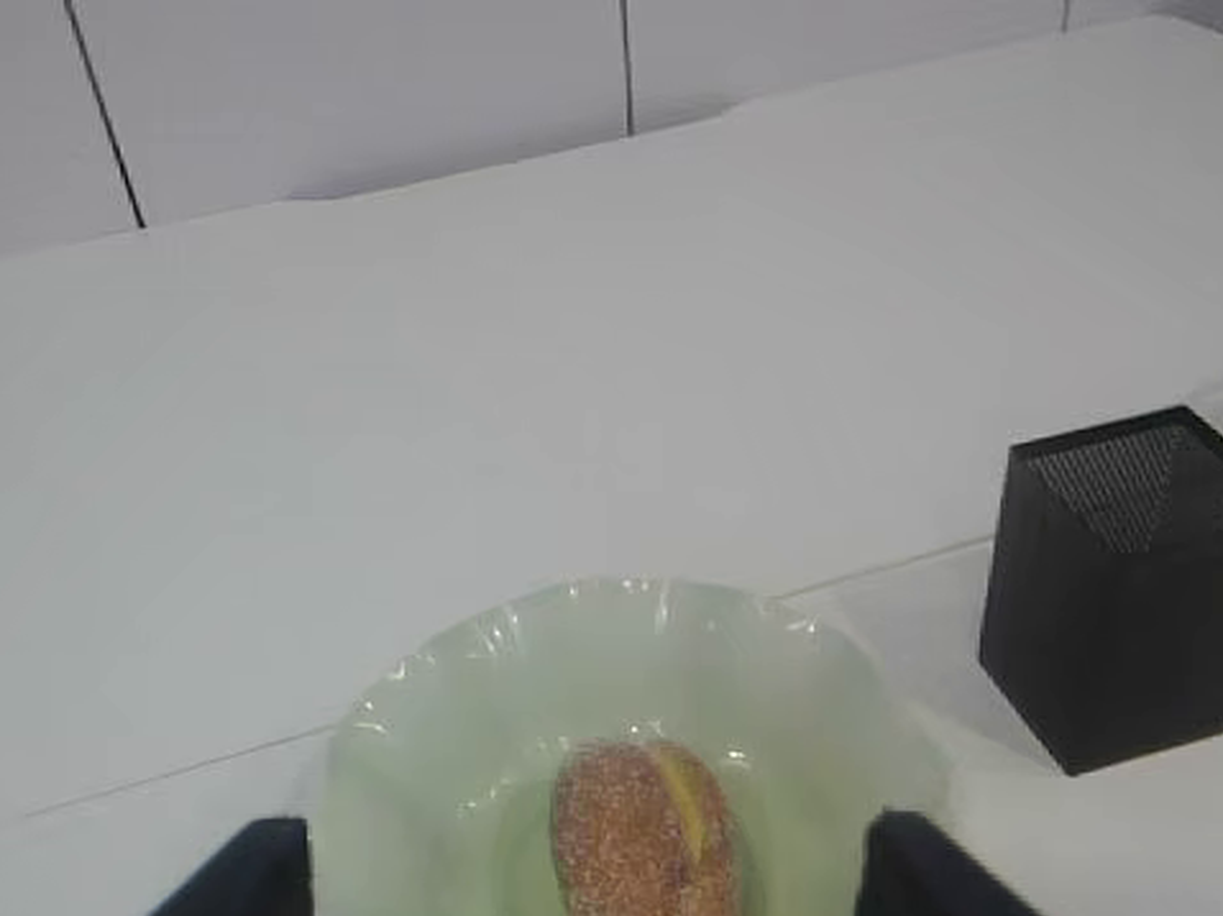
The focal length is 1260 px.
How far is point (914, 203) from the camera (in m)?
0.89
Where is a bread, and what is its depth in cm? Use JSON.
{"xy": [646, 858], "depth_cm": 40.0}
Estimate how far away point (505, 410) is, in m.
0.74
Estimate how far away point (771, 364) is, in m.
0.74
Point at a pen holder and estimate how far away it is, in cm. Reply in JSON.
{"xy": [1147, 543], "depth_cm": 43.4}
